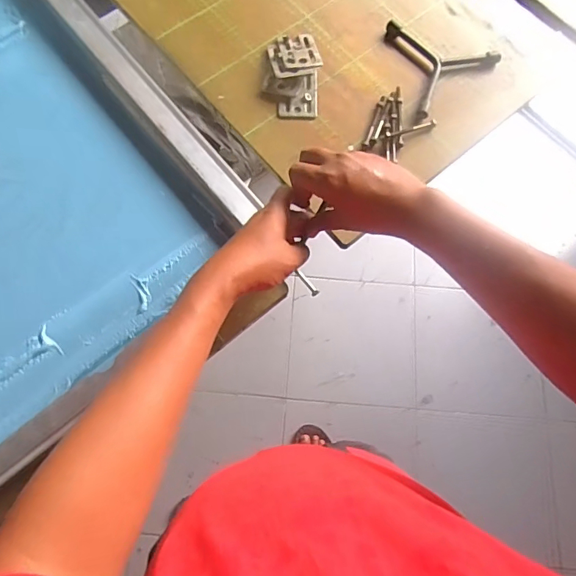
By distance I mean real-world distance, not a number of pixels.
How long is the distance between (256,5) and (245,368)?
38.92 inches

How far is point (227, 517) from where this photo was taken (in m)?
0.304

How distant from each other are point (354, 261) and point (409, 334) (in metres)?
0.302

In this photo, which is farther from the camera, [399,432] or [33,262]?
[399,432]

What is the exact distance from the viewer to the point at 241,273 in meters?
0.385

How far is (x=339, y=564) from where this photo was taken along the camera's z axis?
246 mm

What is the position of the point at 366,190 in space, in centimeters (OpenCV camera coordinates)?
(7.0, -8.7, 40.3)

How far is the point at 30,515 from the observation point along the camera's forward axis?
0.836 ft

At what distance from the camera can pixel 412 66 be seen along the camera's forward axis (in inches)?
24.38

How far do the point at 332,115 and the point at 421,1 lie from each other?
237mm

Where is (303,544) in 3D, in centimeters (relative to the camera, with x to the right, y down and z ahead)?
(0.9, 15.0, 26.4)

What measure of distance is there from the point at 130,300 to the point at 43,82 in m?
0.306

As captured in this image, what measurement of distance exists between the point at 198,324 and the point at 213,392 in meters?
1.025

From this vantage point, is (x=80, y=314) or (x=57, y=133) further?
(x=57, y=133)

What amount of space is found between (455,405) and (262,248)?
113.6cm

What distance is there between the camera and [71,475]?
0.882ft

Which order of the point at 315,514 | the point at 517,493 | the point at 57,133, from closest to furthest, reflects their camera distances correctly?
1. the point at 315,514
2. the point at 57,133
3. the point at 517,493

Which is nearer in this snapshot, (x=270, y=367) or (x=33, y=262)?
(x=33, y=262)

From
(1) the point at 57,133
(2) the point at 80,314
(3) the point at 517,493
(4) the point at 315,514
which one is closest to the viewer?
(4) the point at 315,514

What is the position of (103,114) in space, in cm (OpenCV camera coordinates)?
(-23.4, -22.0, 57.2)

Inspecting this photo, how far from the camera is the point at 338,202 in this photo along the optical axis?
16.48 inches

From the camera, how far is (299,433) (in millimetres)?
1328

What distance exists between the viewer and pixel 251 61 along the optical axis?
2.018 ft
